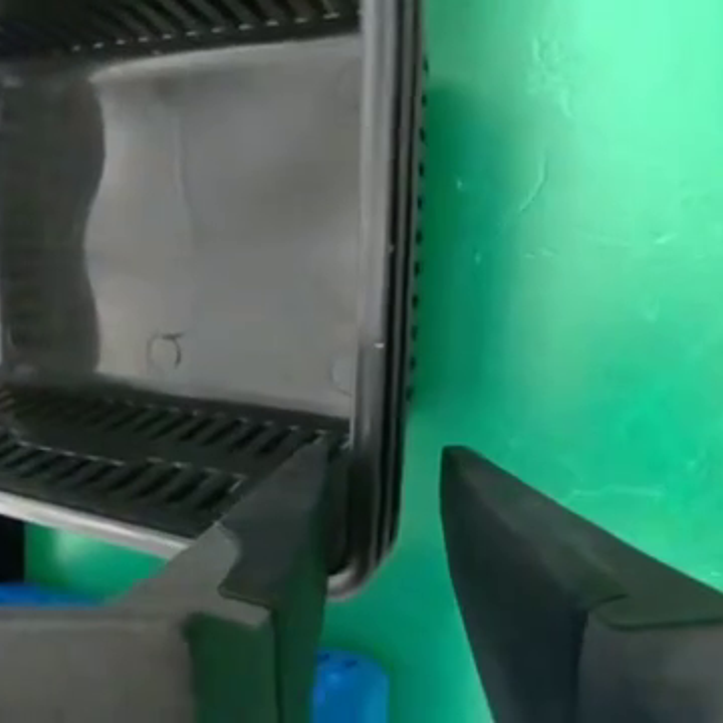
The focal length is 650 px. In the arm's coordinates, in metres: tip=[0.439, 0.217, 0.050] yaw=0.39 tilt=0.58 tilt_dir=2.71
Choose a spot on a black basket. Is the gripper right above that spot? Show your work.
Black basket: at (87, 189)
Where the gripper would land: (390, 481)
Gap right in the image ≈ -0.099 m
Gap up in the image ≈ 0.073 m
Image right, in the arm's axes = (cos(yaw), sin(yaw)) = (cos(0.39), sin(0.39)) = (0.925, 0.380)
Image up, in the arm's axes = (-sin(yaw), cos(yaw)) = (-0.380, 0.925)
Move = gap right · image right + gap up · image up = -0.099 · (0.925, 0.380) + 0.073 · (-0.380, 0.925) = (-0.119, 0.030) m
Goal = tip + move = (0.439, 0.217) + (-0.119, 0.030) = (0.320, 0.247) m
Distance to move = √((-0.119)² + 0.030²) = 0.123 m
Lined up (within 0.02 m)? 0.123 ≥ 0.02, so no
